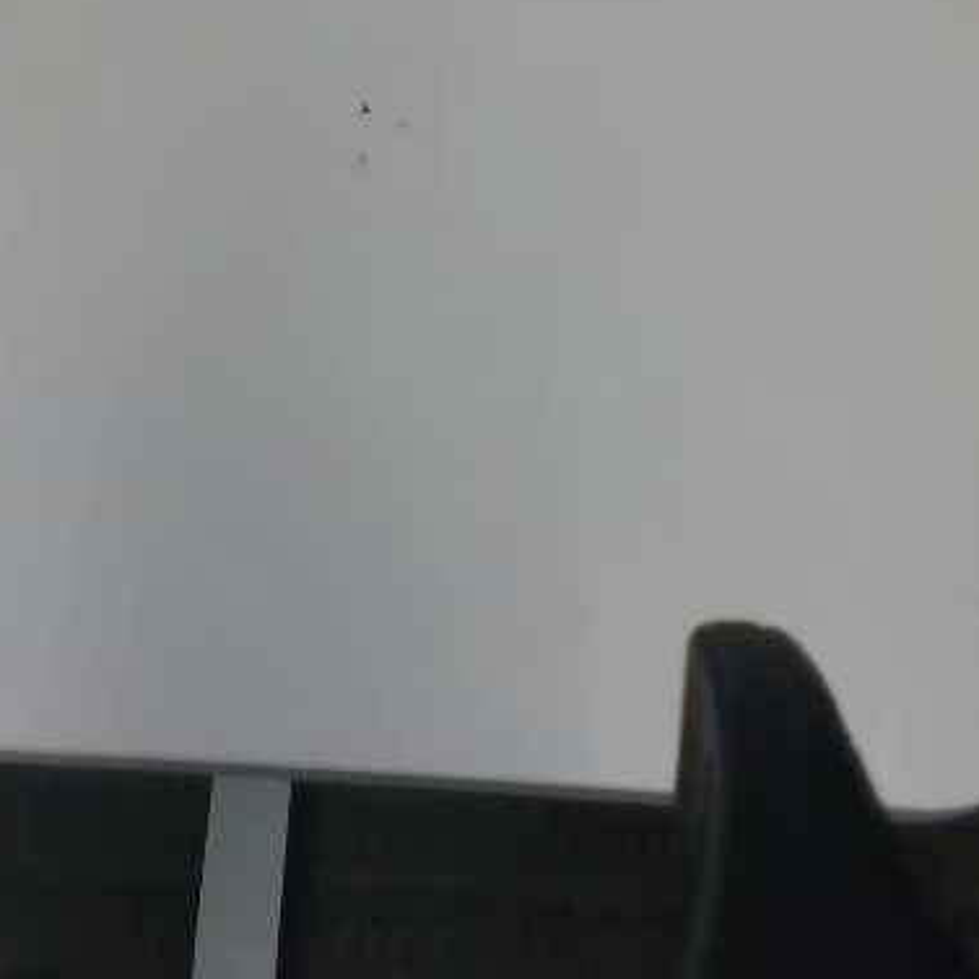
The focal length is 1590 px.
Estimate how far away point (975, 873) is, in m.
1.23
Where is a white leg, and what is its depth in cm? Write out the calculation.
Location: (242, 863)
Edges: (204, 876), (281, 882)
Span in pixels = sqrt((281 - 204)^2 + (882 - 876)^2) = 77 px
Real span ≈ 6.0 cm
Distance from the camera = focal length * real span / span in pixels = 1590 * 6.0 / 77 = 123.9 cm
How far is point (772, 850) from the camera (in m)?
0.09
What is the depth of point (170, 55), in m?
0.58
